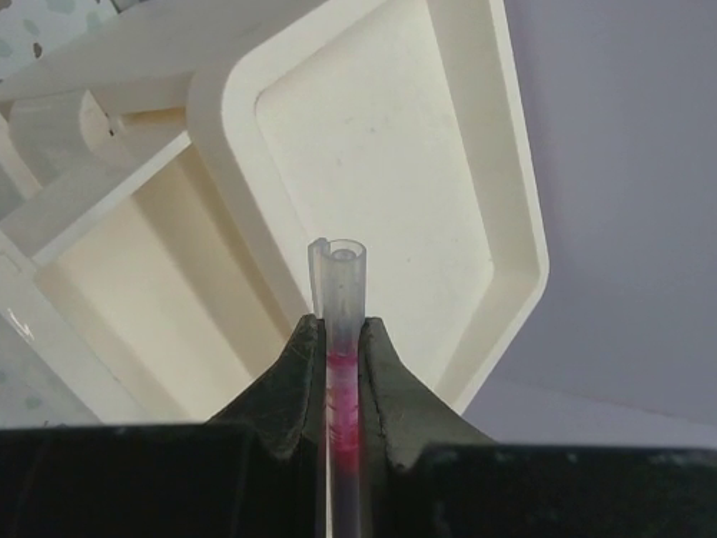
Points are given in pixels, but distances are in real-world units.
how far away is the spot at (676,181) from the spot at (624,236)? Roughly 5.6 cm.
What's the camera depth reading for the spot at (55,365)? Roughly 18.4 cm.
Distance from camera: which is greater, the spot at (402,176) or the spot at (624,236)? The spot at (624,236).
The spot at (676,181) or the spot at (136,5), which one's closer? The spot at (676,181).
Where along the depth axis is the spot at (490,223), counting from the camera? Roughly 41.3 cm.
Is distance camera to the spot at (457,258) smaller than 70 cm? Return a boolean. True
